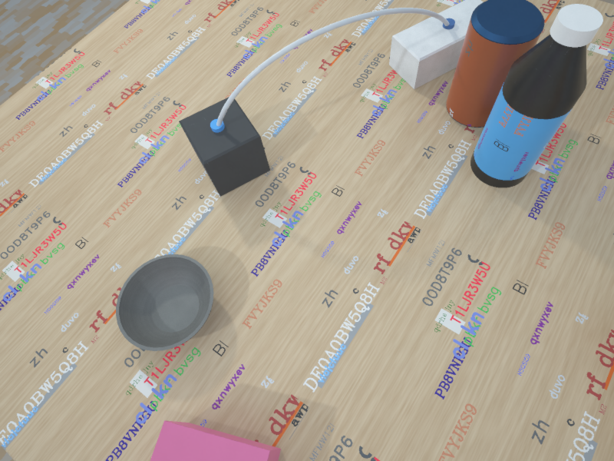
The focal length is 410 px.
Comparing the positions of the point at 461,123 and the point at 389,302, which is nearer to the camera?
the point at 389,302

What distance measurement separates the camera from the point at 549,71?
0.319 metres

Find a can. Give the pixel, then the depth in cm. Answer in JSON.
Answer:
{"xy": [490, 56], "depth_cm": 39.2}

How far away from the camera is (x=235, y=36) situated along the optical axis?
59.2 cm

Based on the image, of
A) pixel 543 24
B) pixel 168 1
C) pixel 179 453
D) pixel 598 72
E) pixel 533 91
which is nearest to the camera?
pixel 179 453

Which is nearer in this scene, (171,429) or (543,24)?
(171,429)

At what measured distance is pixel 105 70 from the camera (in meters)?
0.585

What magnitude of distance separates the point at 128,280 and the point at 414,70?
39.9 cm

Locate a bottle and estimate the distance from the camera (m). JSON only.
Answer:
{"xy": [536, 99], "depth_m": 0.333}

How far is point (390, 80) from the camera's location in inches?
20.75

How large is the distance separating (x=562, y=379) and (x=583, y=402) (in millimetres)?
22

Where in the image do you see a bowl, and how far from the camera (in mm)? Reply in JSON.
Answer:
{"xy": [164, 302], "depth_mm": 414}

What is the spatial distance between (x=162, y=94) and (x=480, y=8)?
1.302ft

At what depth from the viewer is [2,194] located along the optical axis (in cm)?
50.0

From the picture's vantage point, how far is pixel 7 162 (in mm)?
523

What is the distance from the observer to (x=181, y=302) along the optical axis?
0.412 metres

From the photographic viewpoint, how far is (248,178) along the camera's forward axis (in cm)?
46.8

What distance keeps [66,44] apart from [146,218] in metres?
1.740

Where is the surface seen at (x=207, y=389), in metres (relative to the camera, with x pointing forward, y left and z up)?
(0.376, 0.091, -0.146)

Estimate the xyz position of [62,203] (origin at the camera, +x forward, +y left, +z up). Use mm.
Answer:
(486, 290, 32)
